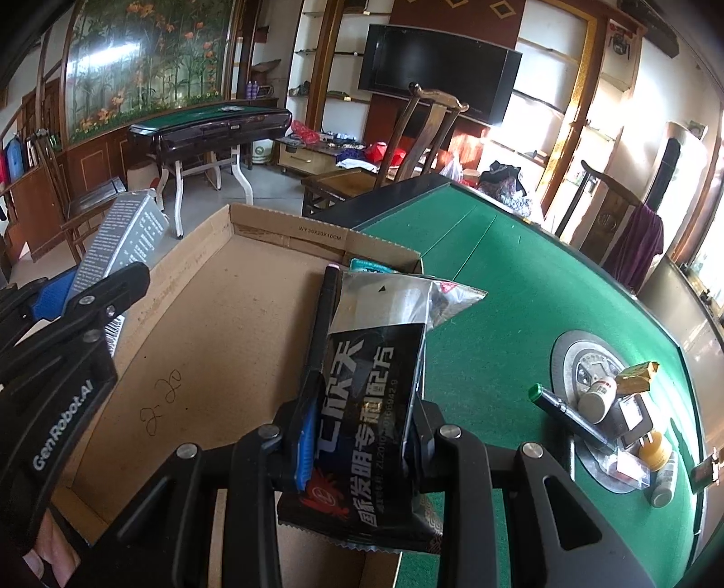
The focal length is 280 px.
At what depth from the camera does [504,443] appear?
17.7 cm

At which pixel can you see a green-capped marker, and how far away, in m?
(568, 414), 0.166 m

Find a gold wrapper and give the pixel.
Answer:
(638, 375)

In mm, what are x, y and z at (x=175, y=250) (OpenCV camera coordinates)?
(-152, -46, 191)

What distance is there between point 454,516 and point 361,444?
41mm

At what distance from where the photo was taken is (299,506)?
8.5 cm

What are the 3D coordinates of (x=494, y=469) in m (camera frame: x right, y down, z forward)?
(0.040, 0.048, 0.066)

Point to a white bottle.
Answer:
(597,397)

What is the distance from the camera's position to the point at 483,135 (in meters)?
1.710

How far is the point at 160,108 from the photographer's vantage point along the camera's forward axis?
1624 millimetres

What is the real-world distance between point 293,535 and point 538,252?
1.828 ft

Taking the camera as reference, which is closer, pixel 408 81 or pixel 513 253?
pixel 513 253

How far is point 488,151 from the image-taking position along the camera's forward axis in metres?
1.776

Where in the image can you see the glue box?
(120, 230)

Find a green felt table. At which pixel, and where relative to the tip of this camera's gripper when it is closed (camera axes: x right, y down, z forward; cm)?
[497,289], offset (17.4, -5.9, 19.3)

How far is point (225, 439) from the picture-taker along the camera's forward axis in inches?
5.51

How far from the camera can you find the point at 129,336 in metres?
0.156

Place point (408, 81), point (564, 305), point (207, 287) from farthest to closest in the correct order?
point (408, 81)
point (564, 305)
point (207, 287)

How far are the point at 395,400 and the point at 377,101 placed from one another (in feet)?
8.687

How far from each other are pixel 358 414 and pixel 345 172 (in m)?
1.431

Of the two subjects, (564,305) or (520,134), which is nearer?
(564,305)

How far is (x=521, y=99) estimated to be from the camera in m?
1.359
